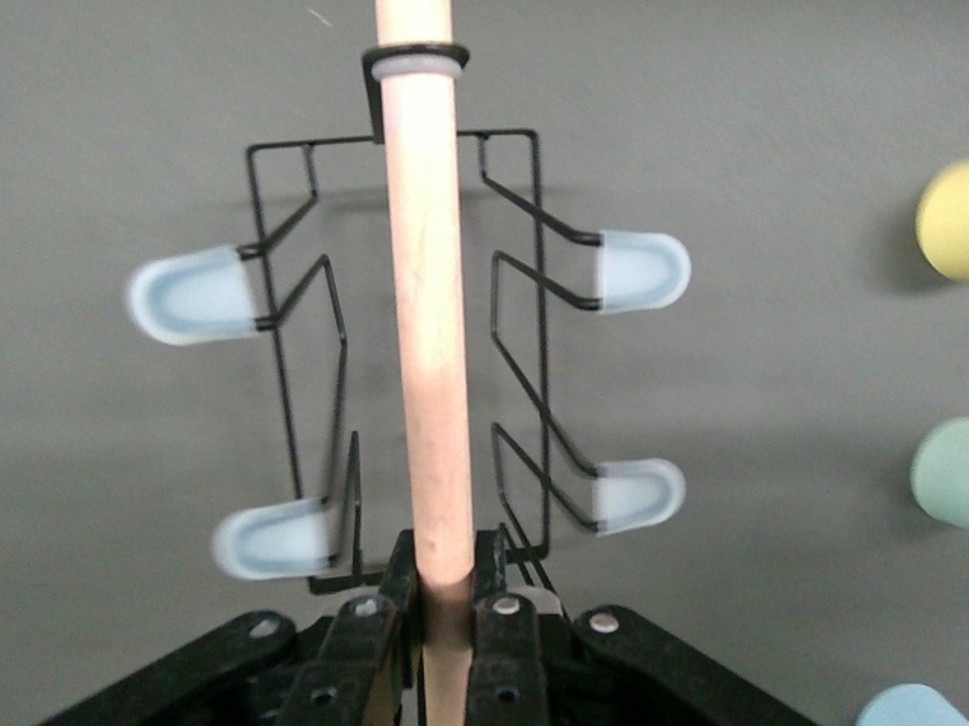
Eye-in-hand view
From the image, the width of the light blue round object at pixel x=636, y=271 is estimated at 0.02 m.
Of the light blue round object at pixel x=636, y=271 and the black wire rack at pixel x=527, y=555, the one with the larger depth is the black wire rack.
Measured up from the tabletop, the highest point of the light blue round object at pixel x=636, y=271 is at 0.21 m.
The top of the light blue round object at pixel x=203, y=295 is 0.22 m above the tabletop.
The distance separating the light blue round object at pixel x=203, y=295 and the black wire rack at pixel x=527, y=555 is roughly 0.29 m.
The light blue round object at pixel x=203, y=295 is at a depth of 0.13 m.
